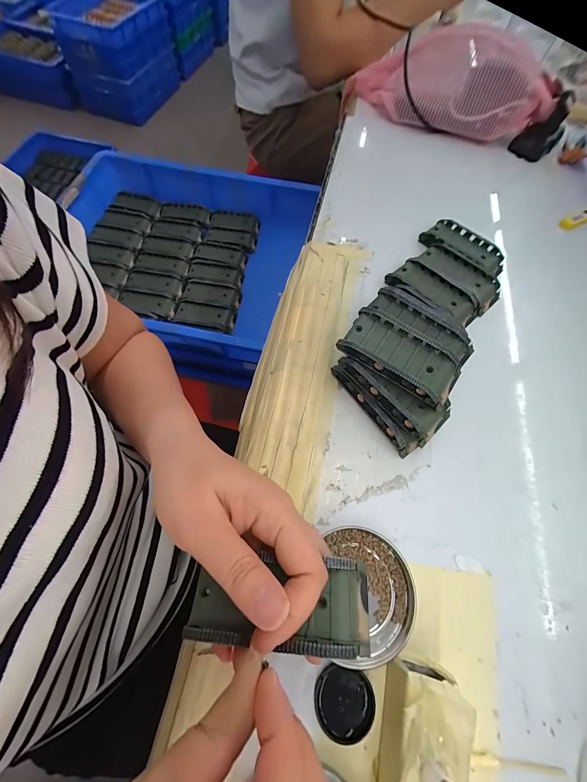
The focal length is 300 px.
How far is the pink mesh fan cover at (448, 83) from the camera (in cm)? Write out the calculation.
Edges: (357, 72), (548, 116)
Actual size ≈ 30.9 cm
Apparent size = sqrt((548 - 357)^2 + (116 - 72)^2) = 196 px
Depth = focal length * actual size / apparent size = 300 * 30.9 / 196 = 47.3 cm
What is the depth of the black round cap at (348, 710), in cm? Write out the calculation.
Edges: (344, 668), (344, 746)
Actual size ≈ 4.8 cm
Apparent size = 746 - 668 = 78 px
Depth = focal length * actual size / apparent size = 300 * 4.8 / 78 = 18.5 cm
